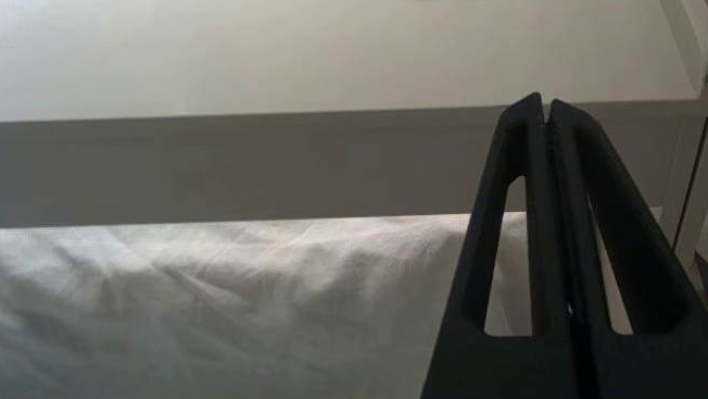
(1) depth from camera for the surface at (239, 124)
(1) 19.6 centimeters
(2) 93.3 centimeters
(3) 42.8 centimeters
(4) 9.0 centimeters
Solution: 3
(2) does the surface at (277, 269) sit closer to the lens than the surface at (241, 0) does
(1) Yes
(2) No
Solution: 2
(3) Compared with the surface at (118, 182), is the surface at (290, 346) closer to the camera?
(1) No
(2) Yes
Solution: 1
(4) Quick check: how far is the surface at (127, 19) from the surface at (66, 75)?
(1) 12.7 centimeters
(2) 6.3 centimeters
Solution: 2
